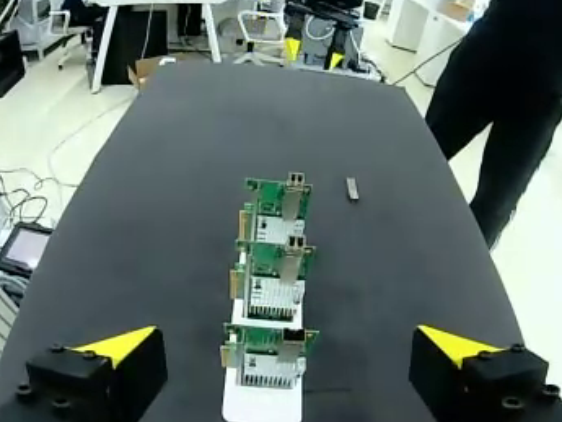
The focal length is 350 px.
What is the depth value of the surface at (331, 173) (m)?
0.573
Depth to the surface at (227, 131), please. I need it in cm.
63.6
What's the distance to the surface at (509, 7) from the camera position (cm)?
68.0
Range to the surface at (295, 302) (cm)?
32.8
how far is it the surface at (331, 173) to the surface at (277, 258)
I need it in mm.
324
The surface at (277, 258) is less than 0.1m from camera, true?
no
